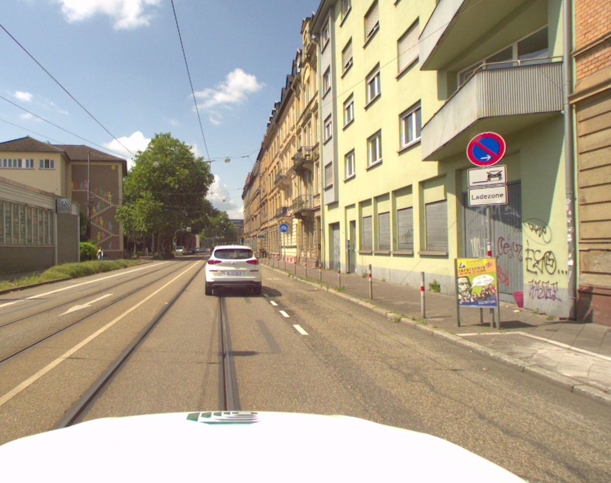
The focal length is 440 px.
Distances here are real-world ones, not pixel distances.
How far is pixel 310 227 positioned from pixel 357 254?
11057mm

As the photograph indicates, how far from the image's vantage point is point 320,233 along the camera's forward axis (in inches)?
1218

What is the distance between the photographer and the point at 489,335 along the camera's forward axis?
7.85m

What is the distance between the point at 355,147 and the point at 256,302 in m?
12.5

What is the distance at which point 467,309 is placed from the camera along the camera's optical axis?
10.7 meters

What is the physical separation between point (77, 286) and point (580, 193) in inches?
644

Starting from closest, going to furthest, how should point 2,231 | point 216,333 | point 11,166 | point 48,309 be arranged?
1. point 216,333
2. point 48,309
3. point 2,231
4. point 11,166

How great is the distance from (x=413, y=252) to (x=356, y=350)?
9724mm

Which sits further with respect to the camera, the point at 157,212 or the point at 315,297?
the point at 157,212

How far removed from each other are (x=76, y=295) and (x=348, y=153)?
15.6 metres

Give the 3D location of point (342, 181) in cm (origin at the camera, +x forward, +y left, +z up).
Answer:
(2451, -173, 318)

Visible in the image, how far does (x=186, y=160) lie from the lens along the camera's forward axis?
56.7m

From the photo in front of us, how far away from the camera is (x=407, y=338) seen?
7.88 m

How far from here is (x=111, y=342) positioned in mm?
6507

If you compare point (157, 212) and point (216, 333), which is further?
point (157, 212)

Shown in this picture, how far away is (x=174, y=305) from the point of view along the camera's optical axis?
1124cm

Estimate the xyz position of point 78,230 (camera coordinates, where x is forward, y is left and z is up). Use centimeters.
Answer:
(3755, 2143, 110)

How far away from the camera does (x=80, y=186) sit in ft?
184

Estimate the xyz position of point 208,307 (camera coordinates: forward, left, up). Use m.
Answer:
(10.99, 2.57, -1.68)

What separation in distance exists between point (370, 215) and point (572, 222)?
463 inches

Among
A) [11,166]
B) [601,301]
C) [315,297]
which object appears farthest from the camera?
[11,166]

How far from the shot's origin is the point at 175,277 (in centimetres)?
2183

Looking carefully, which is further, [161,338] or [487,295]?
[487,295]
